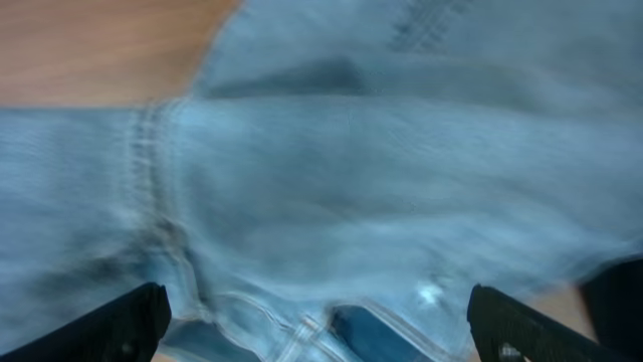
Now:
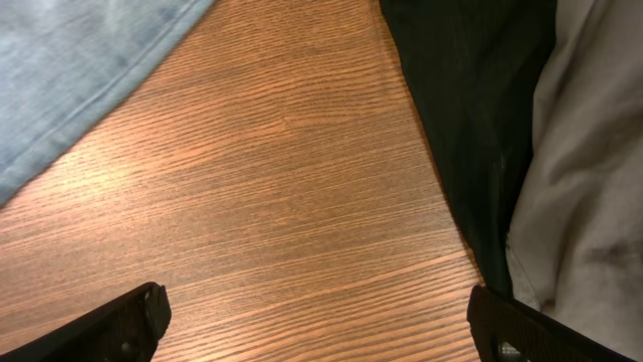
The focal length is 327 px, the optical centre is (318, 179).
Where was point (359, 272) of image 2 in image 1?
out of view
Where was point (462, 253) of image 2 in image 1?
out of view
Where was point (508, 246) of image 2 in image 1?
out of view
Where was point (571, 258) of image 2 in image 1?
out of view
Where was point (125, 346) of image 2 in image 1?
on the gripper
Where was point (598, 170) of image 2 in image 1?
out of view
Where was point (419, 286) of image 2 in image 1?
out of view
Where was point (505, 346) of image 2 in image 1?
on the gripper
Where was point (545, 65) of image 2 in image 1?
out of view
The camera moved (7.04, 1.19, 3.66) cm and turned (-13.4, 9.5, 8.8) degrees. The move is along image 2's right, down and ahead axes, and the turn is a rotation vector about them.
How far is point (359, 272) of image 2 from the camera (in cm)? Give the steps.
In image 1: out of view, so can't triangulate
Depth by eye ~ 24.9 cm
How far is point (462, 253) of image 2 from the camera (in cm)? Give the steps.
In image 1: out of view, so can't triangulate
Depth by eye ~ 25.2 cm
